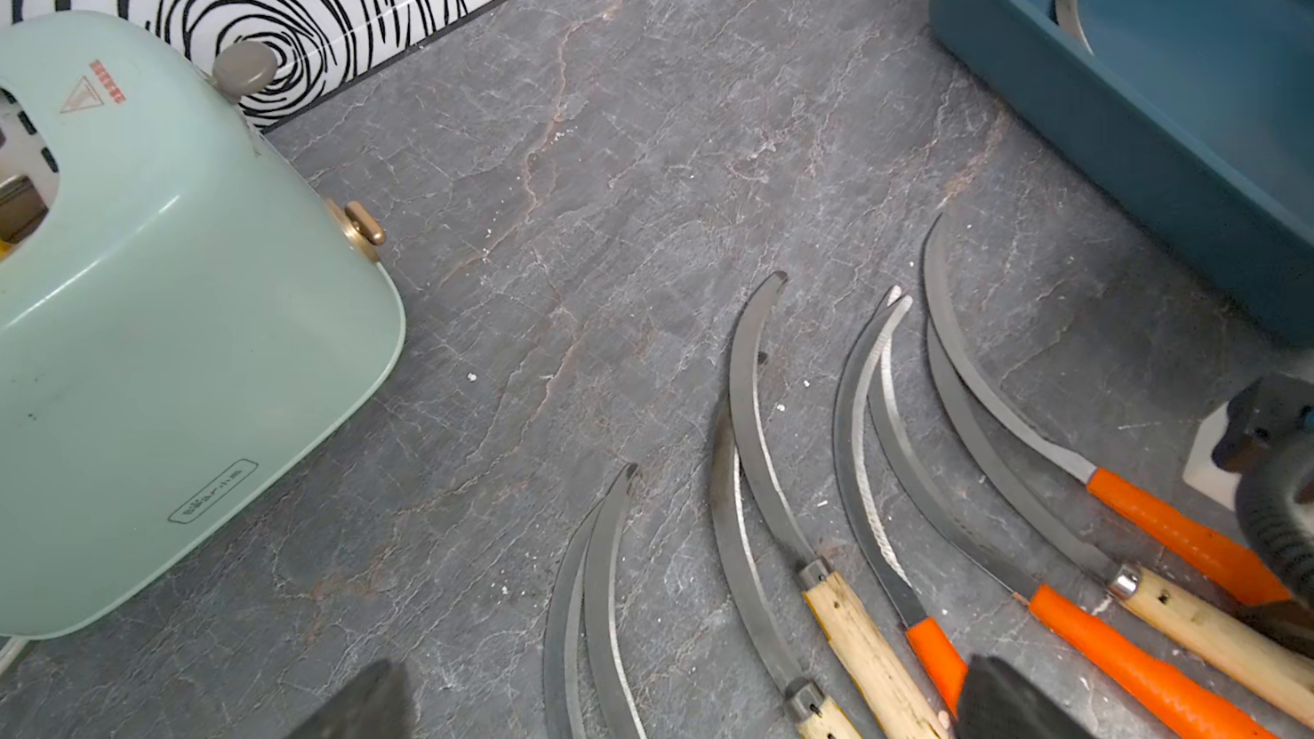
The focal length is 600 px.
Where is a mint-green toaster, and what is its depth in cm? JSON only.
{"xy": [75, 416], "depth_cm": 20.9}
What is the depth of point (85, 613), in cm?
27.4
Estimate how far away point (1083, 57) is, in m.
0.328
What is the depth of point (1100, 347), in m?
0.342
